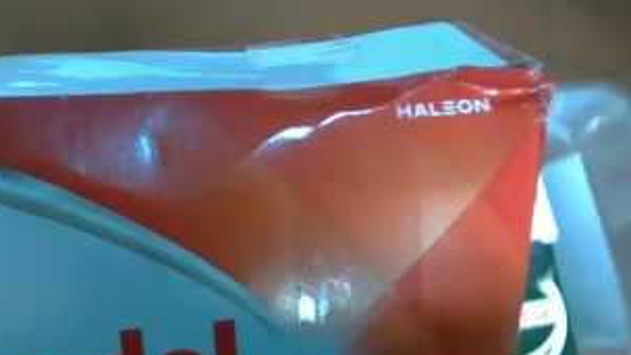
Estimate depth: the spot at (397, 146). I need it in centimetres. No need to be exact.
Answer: 7 centimeters
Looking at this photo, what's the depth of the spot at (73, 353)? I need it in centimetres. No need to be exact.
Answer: 6 centimeters
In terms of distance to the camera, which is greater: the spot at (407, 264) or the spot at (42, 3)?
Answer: the spot at (42, 3)
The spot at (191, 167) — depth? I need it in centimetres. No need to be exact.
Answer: 6 centimeters
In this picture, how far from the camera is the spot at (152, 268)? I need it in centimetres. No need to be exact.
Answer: 6 centimeters
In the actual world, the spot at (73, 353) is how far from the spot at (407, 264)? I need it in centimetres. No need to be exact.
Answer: 3 centimeters
